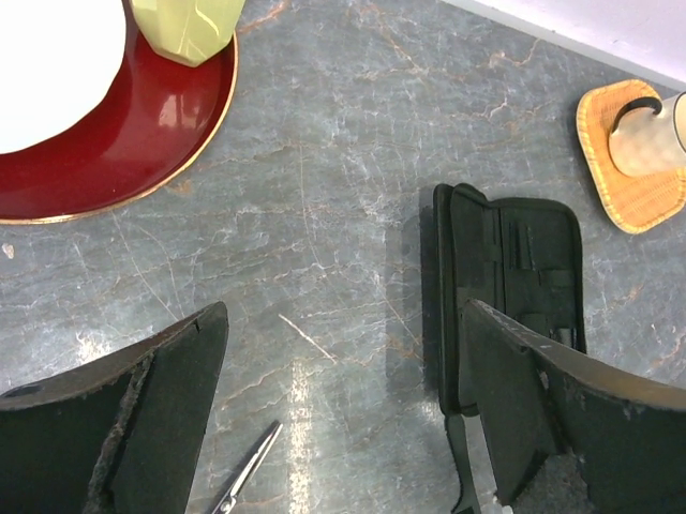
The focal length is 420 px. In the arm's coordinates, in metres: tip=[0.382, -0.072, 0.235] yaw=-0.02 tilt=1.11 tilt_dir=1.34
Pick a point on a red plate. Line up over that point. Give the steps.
Red plate: pixel (163, 109)
Going straight down, the gripper lands at: (243, 326)
Gap right in the picture ≈ -0.075 m
Gap up in the picture ≈ 0.174 m
Picture right, in the arm's axes = (cos(yaw), sin(yaw)) = (cos(-0.02), sin(-0.02)) = (1.000, -0.020)
Picture up, in the arm's axes = (-sin(yaw), cos(yaw)) = (0.020, 1.000)
Move = gap right · picture right + gap up · picture up = -0.075 · (1.000, -0.020) + 0.174 · (0.020, 1.000) = (-0.072, 0.175) m
New position = tip + move = (0.382, -0.072) + (-0.072, 0.175) = (0.310, 0.103) m
Distance to move = √((-0.072)² + 0.175²) = 0.189 m
Lined up before the move (within 0.02 m)? 0.189 ≥ 0.02, so no
